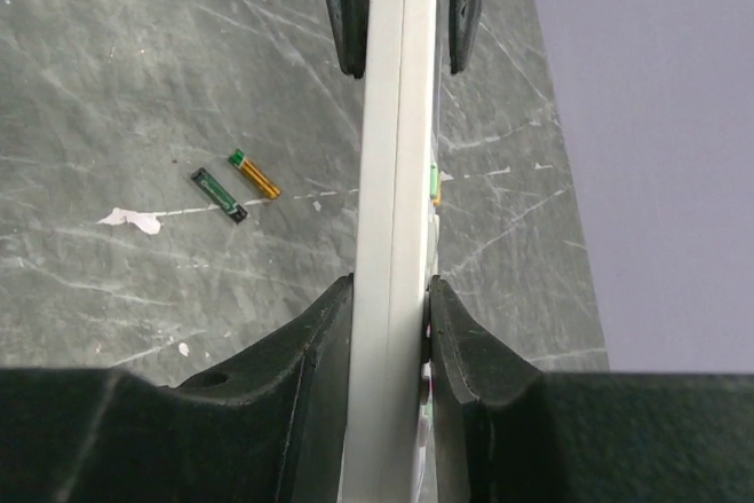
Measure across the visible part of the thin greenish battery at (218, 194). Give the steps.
True span ≈ 4.3 cm
Edge pixels: (195, 171), (243, 219)
Apparent span = √((243 - 195)² + (219 - 171)²) = 68 px
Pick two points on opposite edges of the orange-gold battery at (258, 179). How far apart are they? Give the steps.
True span ≈ 4.1 cm
Edge pixels: (233, 154), (276, 197)
Apparent span = √((276 - 233)² + (197 - 154)²) = 61 px
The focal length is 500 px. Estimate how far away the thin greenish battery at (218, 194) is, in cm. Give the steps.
Depth = focal length × true span / apparent span = 500 × 4.3 / 68 = 31.6 cm
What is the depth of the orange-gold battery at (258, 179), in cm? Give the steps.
Depth = focal length × true span / apparent span = 500 × 4.1 / 61 = 33.6 cm
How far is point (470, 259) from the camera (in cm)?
51.9
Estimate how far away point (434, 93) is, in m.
0.14
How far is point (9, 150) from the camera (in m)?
0.26
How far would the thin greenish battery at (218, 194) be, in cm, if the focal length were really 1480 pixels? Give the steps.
Depth = focal length × true span / apparent span = 1480 × 4.3 / 68 = 93.6 cm
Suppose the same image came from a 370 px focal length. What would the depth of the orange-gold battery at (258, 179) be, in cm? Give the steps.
Depth = focal length × true span / apparent span = 370 × 4.1 / 61 = 24.9 cm
